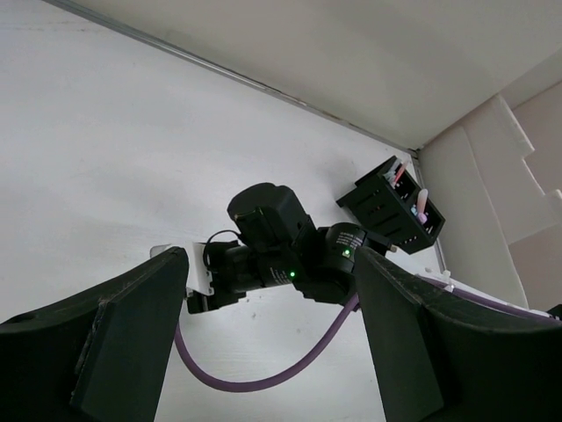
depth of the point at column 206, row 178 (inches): 24.6
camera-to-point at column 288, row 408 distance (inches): 21.1
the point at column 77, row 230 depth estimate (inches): 18.7
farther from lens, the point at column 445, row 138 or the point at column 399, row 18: point at column 445, row 138
